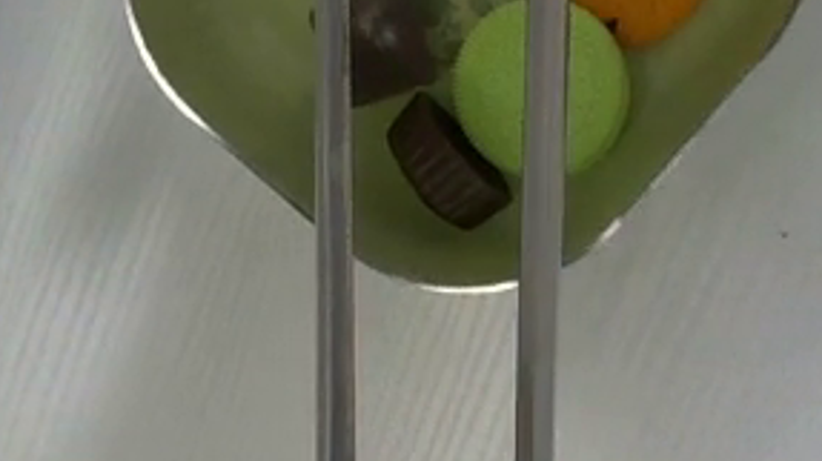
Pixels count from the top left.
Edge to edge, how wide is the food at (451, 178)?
1.7 cm
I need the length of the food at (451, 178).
3.4 cm
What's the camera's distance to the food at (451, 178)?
27.0 cm
